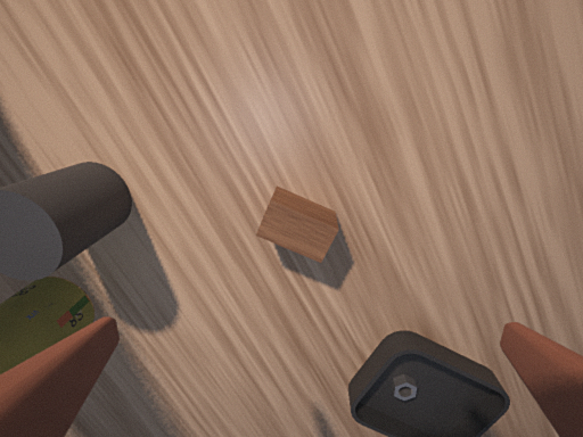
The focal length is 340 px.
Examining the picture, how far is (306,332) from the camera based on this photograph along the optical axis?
0.842ft

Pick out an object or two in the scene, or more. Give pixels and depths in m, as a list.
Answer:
- cylinder (58,217): 0.163 m
- block (298,224): 0.192 m
- nut (407,390): 0.262 m
- tray (435,394): 0.267 m

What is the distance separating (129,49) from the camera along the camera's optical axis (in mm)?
194

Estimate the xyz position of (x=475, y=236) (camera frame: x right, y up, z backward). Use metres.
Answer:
(0.121, -0.012, -0.222)

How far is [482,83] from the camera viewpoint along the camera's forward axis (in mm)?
190

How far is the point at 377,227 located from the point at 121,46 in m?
0.189

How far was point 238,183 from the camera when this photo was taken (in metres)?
0.218

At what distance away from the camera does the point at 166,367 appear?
27.7cm

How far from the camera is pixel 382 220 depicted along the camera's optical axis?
0.727 feet

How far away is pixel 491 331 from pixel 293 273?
0.497ft

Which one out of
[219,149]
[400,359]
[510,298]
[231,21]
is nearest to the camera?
[231,21]

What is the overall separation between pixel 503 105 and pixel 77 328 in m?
0.310

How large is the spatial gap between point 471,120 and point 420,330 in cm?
15.0

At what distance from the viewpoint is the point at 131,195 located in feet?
0.739

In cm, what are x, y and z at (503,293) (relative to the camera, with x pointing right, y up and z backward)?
(14.8, -5.2, -23.5)

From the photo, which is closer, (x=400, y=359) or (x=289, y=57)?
(x=289, y=57)

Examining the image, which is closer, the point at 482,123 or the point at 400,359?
the point at 482,123

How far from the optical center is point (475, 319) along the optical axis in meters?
0.244
